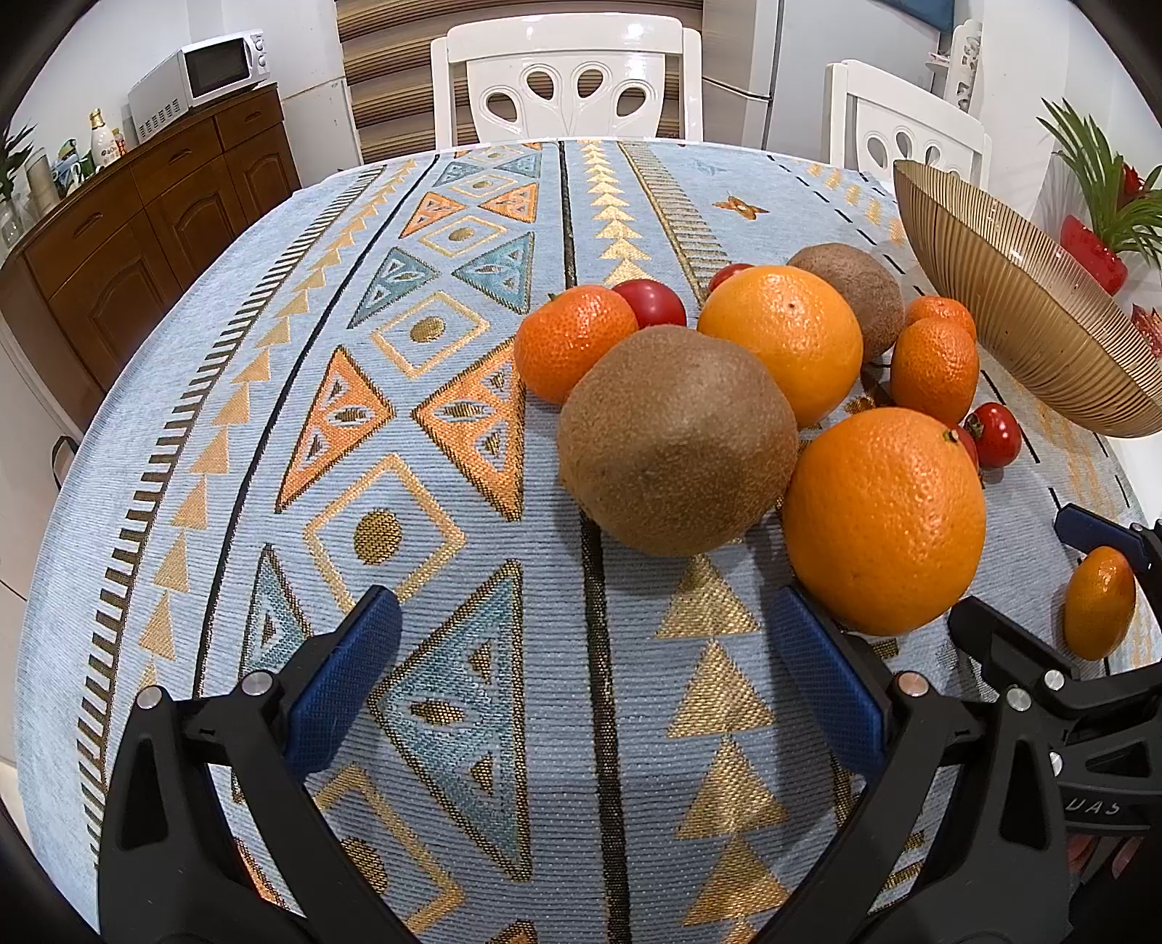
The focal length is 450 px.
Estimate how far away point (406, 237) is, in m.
0.250
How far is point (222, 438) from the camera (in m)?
0.153
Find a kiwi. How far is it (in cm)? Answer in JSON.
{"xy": [675, 437], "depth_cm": 9.1}
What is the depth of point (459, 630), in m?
0.111
